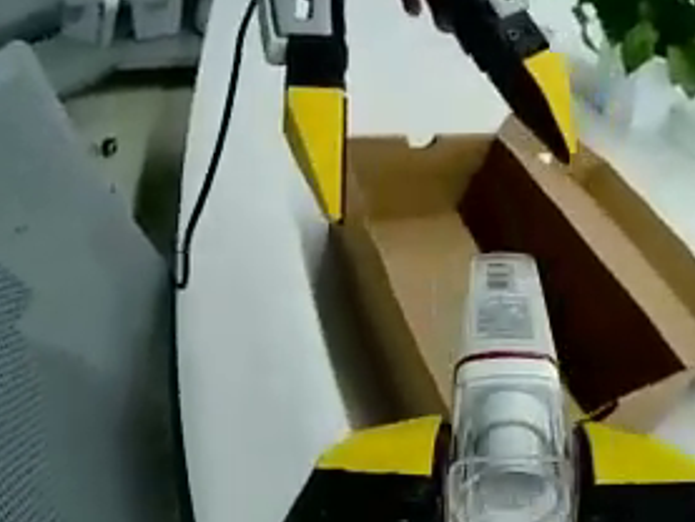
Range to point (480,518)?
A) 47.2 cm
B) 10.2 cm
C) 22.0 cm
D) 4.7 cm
B) 10.2 cm
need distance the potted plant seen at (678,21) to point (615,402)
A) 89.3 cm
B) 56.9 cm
B) 56.9 cm
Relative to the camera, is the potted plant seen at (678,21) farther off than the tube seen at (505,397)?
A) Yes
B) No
A) Yes
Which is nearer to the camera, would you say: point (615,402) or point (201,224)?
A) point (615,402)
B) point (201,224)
A) point (615,402)
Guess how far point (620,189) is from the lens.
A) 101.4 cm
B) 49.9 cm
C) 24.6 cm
B) 49.9 cm
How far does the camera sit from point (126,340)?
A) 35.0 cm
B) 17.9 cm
A) 35.0 cm
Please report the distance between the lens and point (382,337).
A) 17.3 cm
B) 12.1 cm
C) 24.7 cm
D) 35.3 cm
D) 35.3 cm
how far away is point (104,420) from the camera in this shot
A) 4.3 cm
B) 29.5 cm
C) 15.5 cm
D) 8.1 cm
B) 29.5 cm
